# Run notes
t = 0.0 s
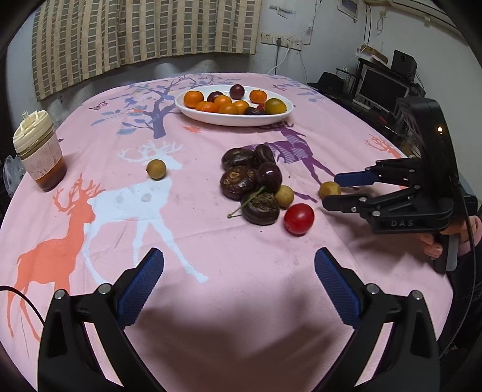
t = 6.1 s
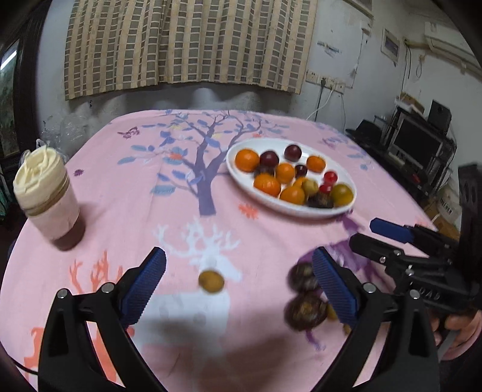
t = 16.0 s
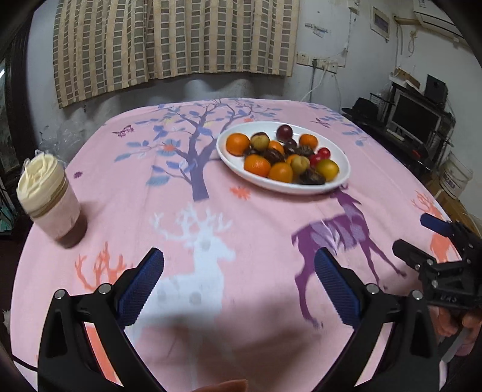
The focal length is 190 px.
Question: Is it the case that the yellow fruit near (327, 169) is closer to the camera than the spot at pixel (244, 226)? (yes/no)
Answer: No.

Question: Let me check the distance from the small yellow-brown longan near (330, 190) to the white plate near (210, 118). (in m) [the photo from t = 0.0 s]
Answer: 0.213

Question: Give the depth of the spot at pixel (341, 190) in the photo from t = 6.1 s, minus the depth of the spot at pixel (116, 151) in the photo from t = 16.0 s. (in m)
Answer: -0.085

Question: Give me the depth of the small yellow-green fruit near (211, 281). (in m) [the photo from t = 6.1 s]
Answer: 0.165

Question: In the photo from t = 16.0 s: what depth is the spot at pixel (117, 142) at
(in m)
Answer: 0.379

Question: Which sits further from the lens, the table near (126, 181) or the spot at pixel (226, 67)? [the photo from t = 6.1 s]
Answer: spot at pixel (226, 67)

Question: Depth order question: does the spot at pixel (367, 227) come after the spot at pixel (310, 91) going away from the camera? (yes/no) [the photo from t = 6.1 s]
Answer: No.

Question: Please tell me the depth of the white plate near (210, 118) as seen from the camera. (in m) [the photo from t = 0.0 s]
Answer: 0.283

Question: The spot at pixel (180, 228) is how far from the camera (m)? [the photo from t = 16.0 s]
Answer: 0.223

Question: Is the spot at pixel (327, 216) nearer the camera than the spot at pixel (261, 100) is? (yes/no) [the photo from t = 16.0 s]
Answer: Yes.

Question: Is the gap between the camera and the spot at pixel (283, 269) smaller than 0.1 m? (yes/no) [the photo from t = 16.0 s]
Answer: No.

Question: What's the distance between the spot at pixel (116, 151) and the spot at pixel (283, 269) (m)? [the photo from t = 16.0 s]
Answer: 0.408

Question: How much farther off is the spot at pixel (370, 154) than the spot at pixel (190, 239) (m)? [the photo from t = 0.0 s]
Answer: 0.143

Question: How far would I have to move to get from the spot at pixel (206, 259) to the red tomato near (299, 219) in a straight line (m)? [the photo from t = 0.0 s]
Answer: 0.090

